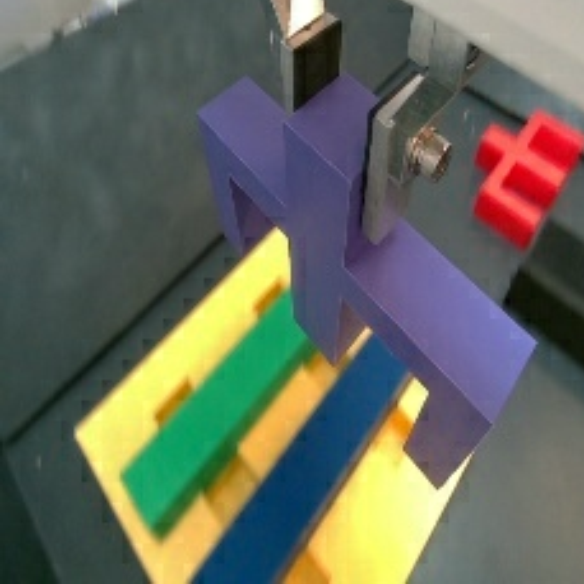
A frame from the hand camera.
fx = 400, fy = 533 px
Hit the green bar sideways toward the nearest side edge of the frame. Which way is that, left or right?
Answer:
left
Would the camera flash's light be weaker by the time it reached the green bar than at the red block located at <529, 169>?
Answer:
no
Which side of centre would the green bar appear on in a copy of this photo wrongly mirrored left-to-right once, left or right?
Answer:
right
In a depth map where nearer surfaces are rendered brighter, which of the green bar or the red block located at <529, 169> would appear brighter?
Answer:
the green bar
